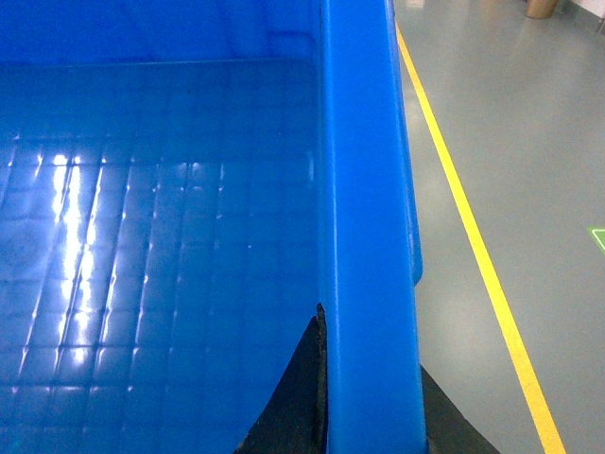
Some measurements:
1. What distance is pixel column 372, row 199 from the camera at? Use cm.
The distance from the camera to pixel column 372, row 199 is 7 cm.
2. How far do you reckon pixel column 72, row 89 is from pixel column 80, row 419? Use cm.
Pixel column 72, row 89 and pixel column 80, row 419 are 24 cm apart.
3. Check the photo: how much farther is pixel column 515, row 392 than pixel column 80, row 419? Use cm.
Measured from the camera, pixel column 515, row 392 sits behind pixel column 80, row 419 by 89 cm.
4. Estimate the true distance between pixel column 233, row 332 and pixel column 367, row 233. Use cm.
In the real scene, pixel column 233, row 332 and pixel column 367, row 233 are separated by 17 cm, point to point.
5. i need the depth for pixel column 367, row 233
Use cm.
From the look of it, pixel column 367, row 233 is 7 cm from the camera.
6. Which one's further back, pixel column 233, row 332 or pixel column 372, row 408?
Out of pixel column 233, row 332 and pixel column 372, row 408, the one further from the camera is pixel column 233, row 332.
